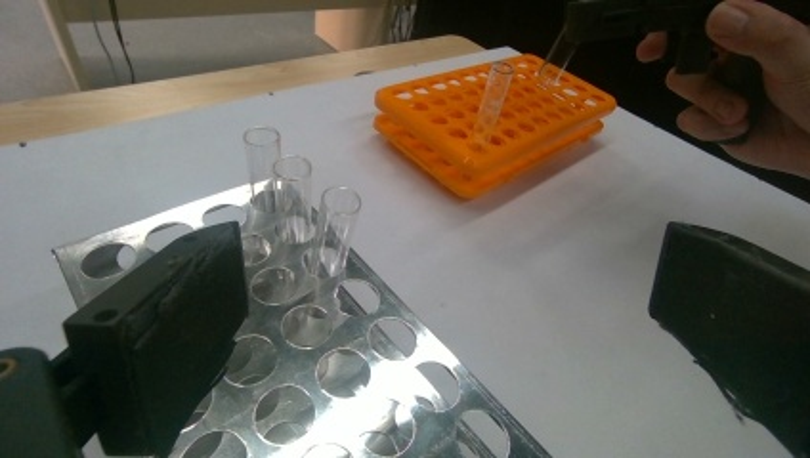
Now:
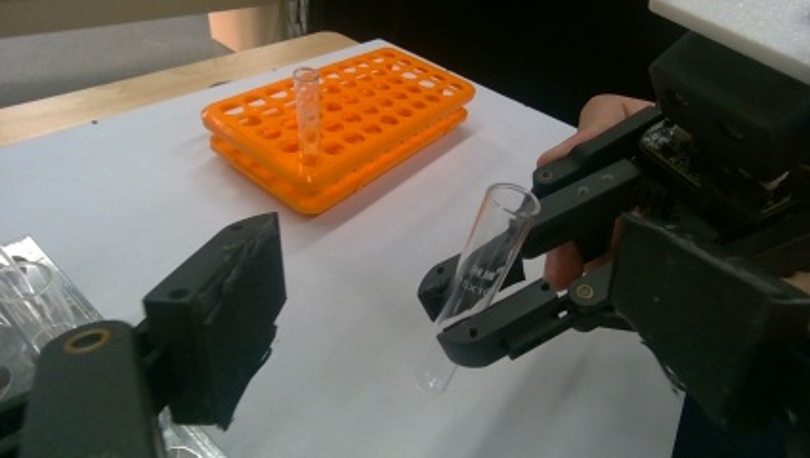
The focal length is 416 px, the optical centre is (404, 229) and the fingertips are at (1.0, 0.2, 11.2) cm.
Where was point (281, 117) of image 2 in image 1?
[445, 106]
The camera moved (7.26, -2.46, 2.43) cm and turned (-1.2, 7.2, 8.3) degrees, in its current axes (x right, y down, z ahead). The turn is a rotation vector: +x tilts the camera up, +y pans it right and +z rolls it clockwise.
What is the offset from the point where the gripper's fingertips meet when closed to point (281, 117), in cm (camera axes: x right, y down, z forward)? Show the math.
Same point in image 1: (445, 106)
Lens distortion: small
Without the rotation = (445, 106) rotated by (1.2, -7.2, -8.3) degrees = (374, 96)
Shift in x = 374 - 281 = 93 px
Pixels from centre = 374 - 404 = -30 px
Depth = (focal length × move right - pixels from centre × move ahead) / shift = (416 × 7.26 - (-30) × 2.43) / 93 = (3020.16 - (-72.9)) / 93 = 3093.06 / 93 = 33.3 cm
Right of the camera = (x - centre x) × depth / focal length = (281 - 404) × 33.3 / 416 = -9.8 cm
Down from the camera = (y - centre y) × depth / focal length = (117 - 229) × 33.3 / 416 = -9.0 cm
Offset = (right, down, depth) - fingertips = (-9.8, -9.0, 33.3) - (1.0, 0.2, 11.2) = (-10.8, -9.2, 22.1) cm
Between the fingers? no
